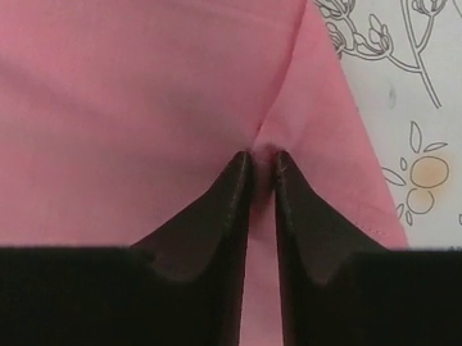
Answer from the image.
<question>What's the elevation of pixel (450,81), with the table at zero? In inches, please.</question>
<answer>0.0</answer>
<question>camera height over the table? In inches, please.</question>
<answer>5.7</answer>
